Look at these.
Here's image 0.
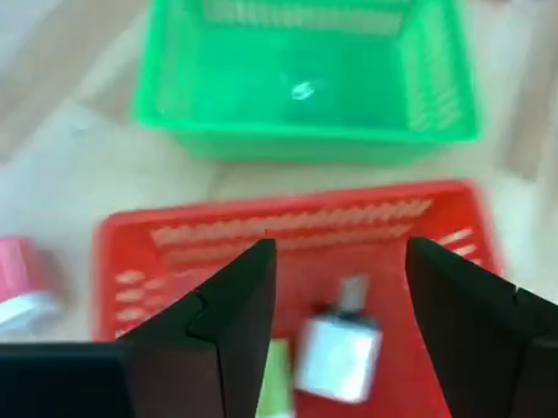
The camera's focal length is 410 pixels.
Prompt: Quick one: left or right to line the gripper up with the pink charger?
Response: left

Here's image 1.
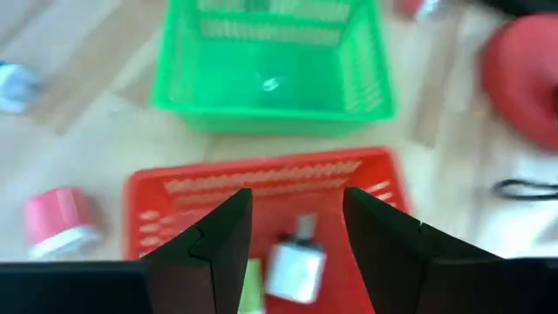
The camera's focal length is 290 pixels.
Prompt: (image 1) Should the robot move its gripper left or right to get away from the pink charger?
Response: right

